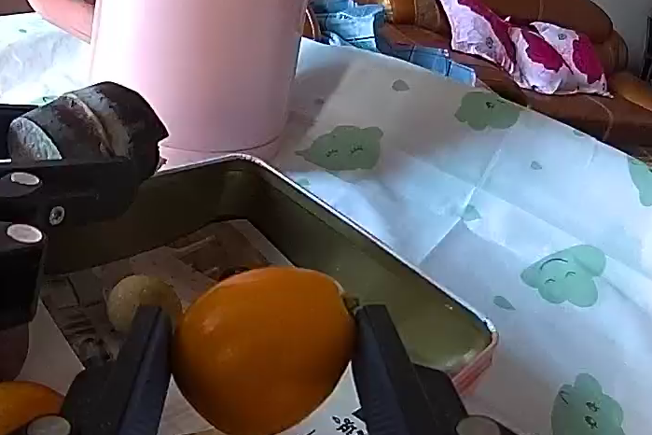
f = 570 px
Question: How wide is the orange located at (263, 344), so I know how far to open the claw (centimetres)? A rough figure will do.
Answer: about 4 cm

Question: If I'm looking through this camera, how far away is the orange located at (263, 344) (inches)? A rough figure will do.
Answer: about 4 in

